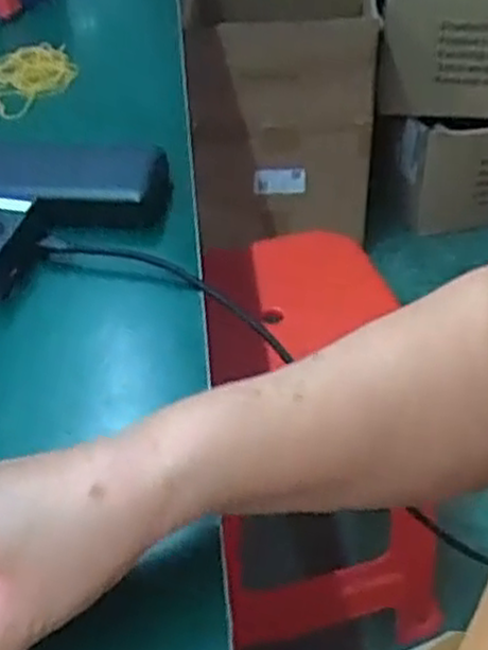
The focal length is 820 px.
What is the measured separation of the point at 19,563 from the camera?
0.944 ft

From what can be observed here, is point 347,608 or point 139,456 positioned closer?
point 139,456

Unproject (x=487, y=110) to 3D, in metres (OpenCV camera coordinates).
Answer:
(0.511, -0.446, 1.796)

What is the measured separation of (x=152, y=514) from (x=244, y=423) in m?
0.054

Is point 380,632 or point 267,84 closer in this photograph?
point 380,632

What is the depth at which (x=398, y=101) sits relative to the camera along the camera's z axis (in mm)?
1765

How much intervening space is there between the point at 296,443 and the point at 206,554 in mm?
78

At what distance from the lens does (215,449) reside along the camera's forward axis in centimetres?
32.3

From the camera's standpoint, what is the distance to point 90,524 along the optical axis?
29.7 centimetres

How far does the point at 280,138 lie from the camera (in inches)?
66.55

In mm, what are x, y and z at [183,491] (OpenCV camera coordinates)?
(-24, 65, 315)

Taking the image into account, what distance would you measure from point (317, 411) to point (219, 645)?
0.366 feet

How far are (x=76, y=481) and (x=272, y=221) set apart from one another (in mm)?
1550

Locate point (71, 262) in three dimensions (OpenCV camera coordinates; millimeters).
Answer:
(-116, -42, 555)

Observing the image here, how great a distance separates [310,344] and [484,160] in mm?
1114

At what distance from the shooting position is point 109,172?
1.943 ft

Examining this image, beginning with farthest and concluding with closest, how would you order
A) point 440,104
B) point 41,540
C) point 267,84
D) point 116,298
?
point 440,104 → point 267,84 → point 116,298 → point 41,540

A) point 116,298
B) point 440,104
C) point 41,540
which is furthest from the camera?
point 440,104

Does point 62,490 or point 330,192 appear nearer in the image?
point 62,490

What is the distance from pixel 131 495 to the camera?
305 millimetres

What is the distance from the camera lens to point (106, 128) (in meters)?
1.032

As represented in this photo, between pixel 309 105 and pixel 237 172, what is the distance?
0.206 meters

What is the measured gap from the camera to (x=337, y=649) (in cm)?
105.5
